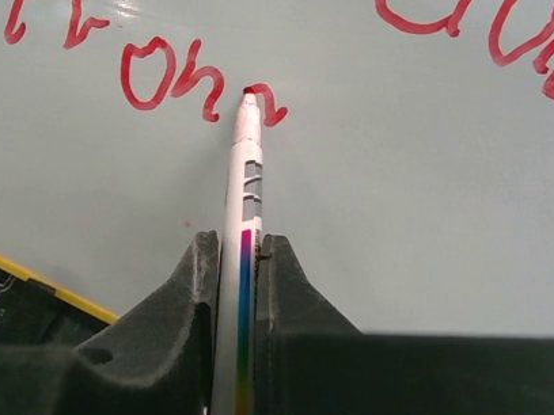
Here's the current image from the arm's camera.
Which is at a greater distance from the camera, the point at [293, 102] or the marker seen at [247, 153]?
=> point at [293, 102]
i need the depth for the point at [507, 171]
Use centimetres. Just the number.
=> 18.9
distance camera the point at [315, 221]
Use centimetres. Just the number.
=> 21.6
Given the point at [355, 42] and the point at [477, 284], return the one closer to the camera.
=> point at [355, 42]
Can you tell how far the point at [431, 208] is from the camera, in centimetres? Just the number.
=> 20.1
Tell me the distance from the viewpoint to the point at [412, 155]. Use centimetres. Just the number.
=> 19.4
